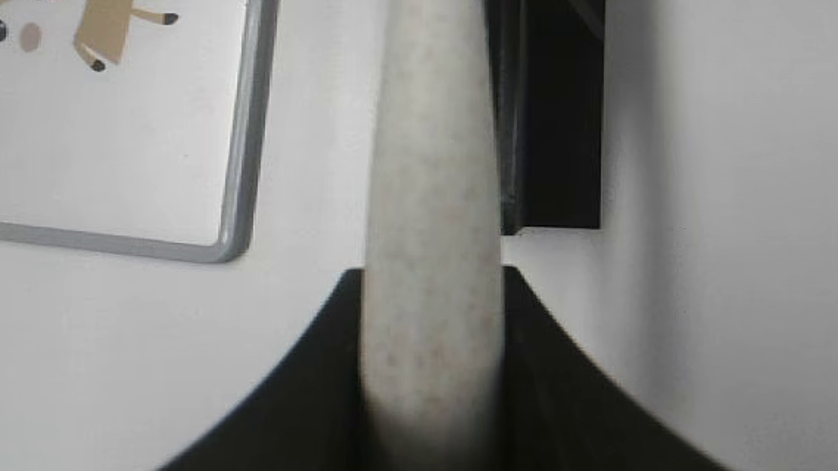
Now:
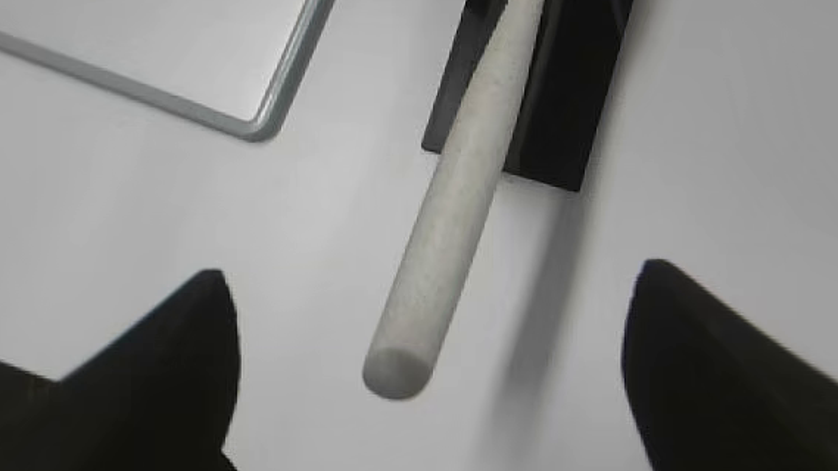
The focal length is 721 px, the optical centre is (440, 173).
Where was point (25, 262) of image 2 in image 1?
[20, 454]
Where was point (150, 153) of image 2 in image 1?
[117, 304]
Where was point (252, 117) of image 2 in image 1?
[214, 240]
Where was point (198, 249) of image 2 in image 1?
[197, 397]
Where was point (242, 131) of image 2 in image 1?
[206, 258]
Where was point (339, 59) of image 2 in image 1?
[293, 146]
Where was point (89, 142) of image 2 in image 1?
[47, 307]
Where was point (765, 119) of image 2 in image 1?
[795, 98]
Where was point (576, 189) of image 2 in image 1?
[597, 227]
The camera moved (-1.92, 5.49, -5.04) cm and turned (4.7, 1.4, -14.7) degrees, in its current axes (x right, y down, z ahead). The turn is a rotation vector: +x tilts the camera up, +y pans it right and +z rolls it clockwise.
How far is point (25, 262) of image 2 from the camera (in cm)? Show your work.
Same point in image 1: (20, 454)
Lens distortion: small
Without the rotation = (20, 454) rotated by (-4.7, -1.4, 14.7) degrees = (-85, 403)
Parallax in y = 403 - 262 = 141 px
Pixels from centre = 403 - 173 = 230 px
Depth = (focal length * move down - pixels from centre * move ahead) / parallax = (721 * 5.49 - 230 * (-5.04)) / 141 = (3958.29 - (-1159.2)) / 141 = 5117.49 / 141 = 36.3 cm
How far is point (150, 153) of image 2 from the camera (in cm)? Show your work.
Same point in image 1: (117, 304)
Lens distortion: small
Without the rotation = (117, 304) rotated by (-4.7, -1.4, 14.7) degrees = (60, 276)
Parallax in y = 276 - 153 = 123 px
Pixels from centre = 276 - 173 = 103 px
Depth = (focal length * move down - pixels from centre * move ahead) / parallax = (721 * 5.49 - 103 * (-5.04)) / 123 = (3958.29 - (-519.12)) / 123 = 4477.41 / 123 = 36.4 cm
